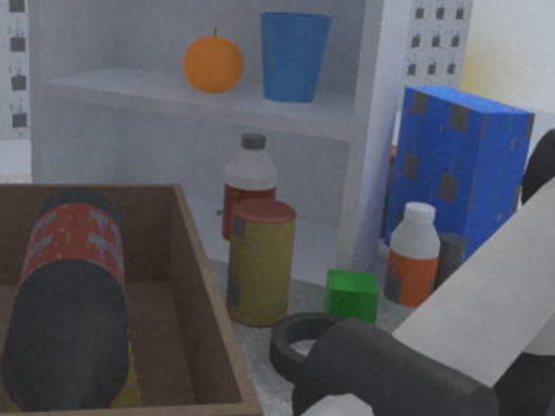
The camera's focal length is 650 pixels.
[request] Looking at this photo, what's the depth of the box at (458, 162), in mm?
[reply] 769
[request] Where along the depth axis is point (516, 311), counting from the camera, in mm?
[reply] 296
[request] Please report the distance between the lens and point (450, 253). I need it in mm.
[reply] 753
